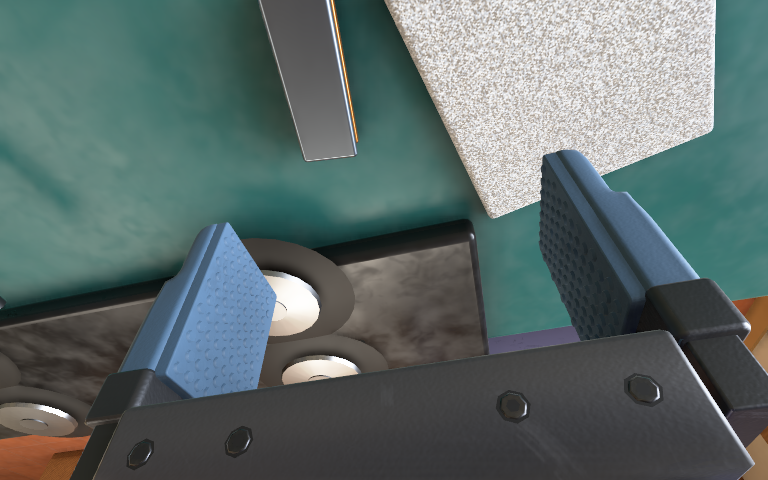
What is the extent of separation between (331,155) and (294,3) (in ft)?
0.395

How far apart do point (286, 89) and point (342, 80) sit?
1.76 inches

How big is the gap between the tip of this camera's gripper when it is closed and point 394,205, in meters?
0.312

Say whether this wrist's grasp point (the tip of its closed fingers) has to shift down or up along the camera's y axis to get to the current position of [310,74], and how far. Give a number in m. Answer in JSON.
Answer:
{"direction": "up", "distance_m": 0.125}

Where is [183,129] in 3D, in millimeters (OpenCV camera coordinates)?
(-186, -103, 374)

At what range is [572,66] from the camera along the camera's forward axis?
13.07 inches

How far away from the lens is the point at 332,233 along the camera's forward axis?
0.467 m

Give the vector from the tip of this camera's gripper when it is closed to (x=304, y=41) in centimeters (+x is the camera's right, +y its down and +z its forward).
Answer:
(-6.0, -14.3, 16.1)

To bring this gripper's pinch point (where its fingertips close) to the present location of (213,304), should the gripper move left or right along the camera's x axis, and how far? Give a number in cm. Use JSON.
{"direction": "left", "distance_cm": 4.8}

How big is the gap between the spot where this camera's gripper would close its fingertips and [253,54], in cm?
27.3

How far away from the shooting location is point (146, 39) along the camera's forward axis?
0.321 m

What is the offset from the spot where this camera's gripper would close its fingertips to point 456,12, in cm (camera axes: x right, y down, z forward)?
(5.2, -16.9, 17.1)

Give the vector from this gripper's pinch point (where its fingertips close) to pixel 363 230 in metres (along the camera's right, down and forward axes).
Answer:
(-0.026, -0.009, 0.334)

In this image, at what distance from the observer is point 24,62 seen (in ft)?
1.084

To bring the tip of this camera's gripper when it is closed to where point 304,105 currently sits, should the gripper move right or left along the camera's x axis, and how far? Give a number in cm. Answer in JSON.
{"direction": "left", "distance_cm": 6.6}

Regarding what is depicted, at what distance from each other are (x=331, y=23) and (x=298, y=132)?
9.1cm

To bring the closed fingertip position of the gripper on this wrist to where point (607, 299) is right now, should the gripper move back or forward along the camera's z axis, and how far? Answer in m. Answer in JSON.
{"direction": "back", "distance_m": 0.048}

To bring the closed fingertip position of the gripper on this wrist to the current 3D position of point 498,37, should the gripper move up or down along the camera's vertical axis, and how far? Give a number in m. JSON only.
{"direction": "up", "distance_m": 0.157}

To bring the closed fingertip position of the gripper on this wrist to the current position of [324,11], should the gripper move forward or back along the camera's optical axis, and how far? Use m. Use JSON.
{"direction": "forward", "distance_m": 0.148}

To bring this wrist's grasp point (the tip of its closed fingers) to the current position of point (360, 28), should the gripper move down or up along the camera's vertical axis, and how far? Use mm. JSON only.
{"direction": "up", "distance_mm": 166}
